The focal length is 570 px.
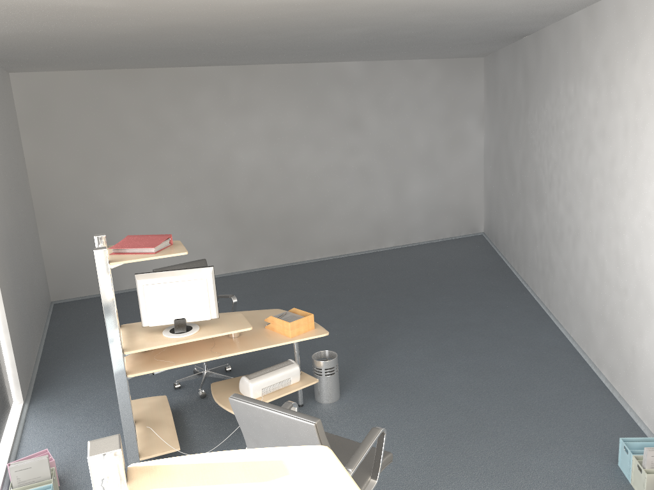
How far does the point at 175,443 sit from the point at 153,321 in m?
0.86

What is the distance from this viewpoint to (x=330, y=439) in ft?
10.1

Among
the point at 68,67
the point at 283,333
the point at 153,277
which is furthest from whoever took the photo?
the point at 68,67

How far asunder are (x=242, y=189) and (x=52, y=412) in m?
4.34

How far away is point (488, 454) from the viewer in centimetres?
376

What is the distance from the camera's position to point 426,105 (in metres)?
9.15

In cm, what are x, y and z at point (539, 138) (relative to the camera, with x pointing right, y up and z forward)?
(235, 117, 625)

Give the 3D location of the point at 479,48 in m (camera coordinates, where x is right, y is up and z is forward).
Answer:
(2.11, 2.71, 7.80)

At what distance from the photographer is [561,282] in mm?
5711

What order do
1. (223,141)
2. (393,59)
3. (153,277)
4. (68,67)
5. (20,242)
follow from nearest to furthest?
(153,277) → (20,242) → (68,67) → (223,141) → (393,59)

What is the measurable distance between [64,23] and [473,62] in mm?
7010

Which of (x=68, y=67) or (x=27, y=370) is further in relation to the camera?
(x=68, y=67)

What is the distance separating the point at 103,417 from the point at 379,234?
563 centimetres

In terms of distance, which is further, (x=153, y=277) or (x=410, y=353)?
(x=410, y=353)

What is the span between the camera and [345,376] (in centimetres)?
499

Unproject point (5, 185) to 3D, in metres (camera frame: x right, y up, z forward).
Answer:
(-3.13, 0.57, 5.51)

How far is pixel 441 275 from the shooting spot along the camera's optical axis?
7739mm

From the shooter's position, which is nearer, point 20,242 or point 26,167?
point 20,242

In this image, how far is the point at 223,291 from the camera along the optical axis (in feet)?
25.2

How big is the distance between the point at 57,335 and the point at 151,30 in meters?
3.76

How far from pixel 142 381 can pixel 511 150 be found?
5.46 m

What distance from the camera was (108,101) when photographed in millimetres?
7415

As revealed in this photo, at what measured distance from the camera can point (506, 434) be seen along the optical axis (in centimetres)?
398
